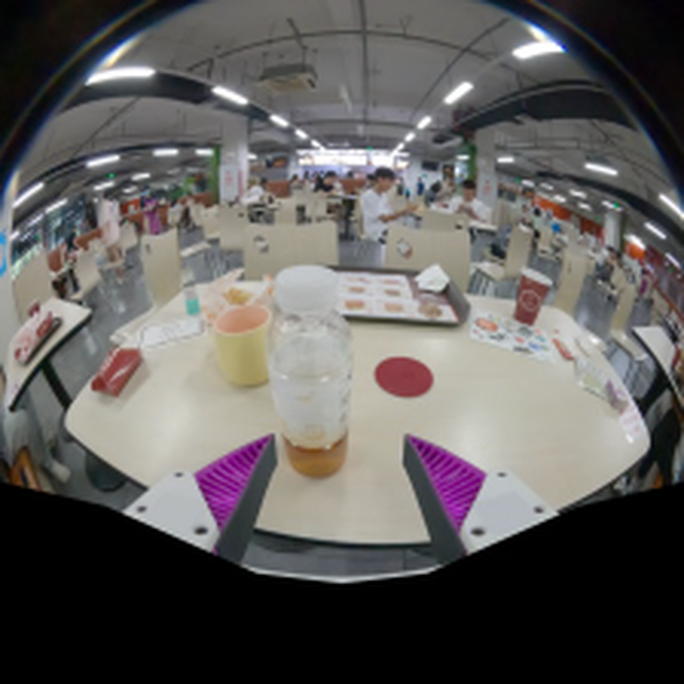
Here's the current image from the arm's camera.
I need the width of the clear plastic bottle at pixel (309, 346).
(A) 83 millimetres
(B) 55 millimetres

(B) 55 millimetres

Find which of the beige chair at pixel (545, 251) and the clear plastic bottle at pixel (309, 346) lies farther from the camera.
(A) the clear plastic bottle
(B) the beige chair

(B) the beige chair

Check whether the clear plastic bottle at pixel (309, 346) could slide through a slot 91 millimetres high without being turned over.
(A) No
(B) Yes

(A) No

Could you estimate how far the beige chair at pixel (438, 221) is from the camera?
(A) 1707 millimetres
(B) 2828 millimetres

(A) 1707 millimetres

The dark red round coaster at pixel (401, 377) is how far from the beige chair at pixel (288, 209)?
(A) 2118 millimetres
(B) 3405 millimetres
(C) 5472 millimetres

(B) 3405 millimetres

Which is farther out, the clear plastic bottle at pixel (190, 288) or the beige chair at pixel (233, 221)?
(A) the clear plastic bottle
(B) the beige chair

(B) the beige chair

